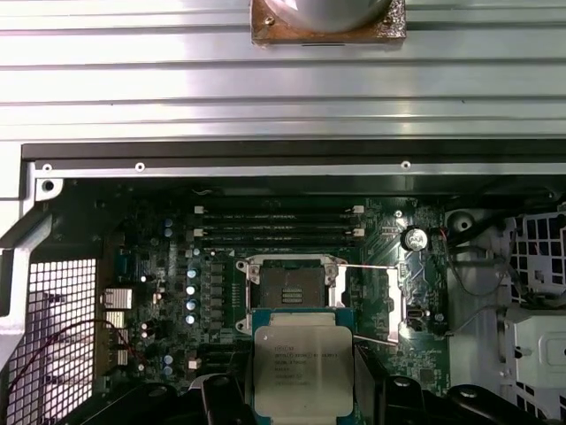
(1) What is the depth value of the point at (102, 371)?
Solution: 29.3 cm.
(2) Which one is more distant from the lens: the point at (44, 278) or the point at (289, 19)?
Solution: The point at (289, 19).
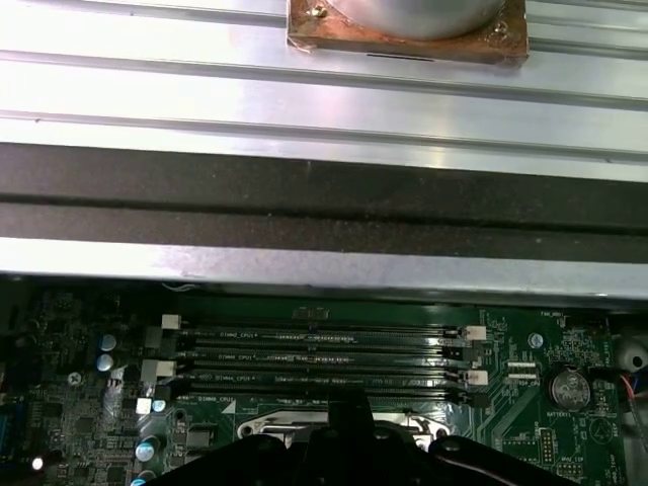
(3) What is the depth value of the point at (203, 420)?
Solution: 18.8 cm.
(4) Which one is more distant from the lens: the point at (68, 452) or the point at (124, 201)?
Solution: The point at (68, 452).
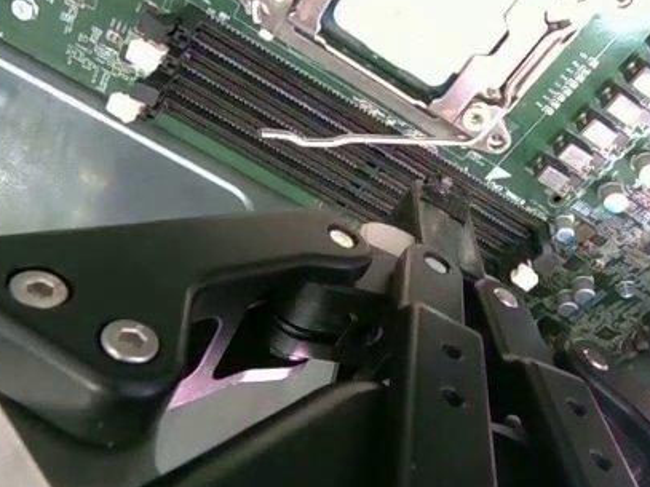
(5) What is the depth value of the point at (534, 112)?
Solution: 19.7 cm.
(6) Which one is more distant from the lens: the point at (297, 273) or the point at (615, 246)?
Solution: The point at (615, 246).
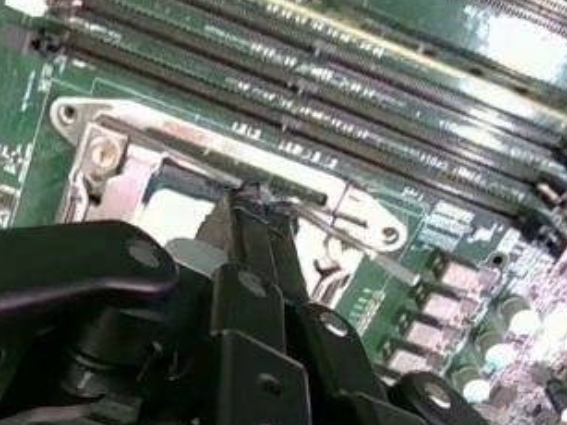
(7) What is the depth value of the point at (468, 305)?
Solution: 22.0 cm.
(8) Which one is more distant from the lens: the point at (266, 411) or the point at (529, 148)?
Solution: The point at (529, 148).
